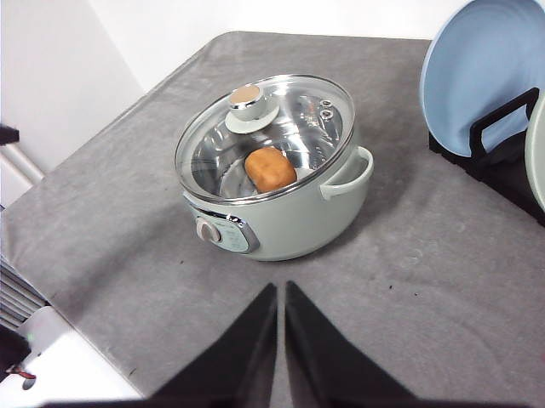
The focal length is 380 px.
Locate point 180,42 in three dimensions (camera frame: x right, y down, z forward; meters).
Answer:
(-0.319, -0.517, 1.248)

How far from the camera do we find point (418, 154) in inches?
22.63

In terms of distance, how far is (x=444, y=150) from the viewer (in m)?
0.548

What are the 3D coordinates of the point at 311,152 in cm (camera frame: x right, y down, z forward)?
(4.6, -7.4, 56.1)

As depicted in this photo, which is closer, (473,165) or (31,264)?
(473,165)

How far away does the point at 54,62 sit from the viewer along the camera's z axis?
4.342 feet

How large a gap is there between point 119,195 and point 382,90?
0.521 m

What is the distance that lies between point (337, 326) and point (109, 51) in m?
1.437

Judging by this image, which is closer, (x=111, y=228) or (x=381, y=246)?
(x=381, y=246)

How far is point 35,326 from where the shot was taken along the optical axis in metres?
0.569

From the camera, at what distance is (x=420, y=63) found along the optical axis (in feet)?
2.360

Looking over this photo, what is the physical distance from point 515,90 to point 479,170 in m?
0.119

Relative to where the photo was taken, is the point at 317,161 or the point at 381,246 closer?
the point at 381,246

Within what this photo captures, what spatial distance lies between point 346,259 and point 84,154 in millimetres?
656

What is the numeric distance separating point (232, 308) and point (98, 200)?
0.392 m

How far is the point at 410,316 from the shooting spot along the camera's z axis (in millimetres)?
420

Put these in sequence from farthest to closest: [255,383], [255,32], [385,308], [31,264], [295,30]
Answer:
[255,32]
[295,30]
[31,264]
[385,308]
[255,383]

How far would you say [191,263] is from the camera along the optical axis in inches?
22.14

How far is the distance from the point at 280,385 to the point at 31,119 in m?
1.332

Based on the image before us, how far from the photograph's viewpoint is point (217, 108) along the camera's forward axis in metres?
0.551

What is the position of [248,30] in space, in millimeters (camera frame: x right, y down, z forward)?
(-85, -464, 1038)

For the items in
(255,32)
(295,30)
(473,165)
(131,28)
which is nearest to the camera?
(473,165)

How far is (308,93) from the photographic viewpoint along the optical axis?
52.5 centimetres
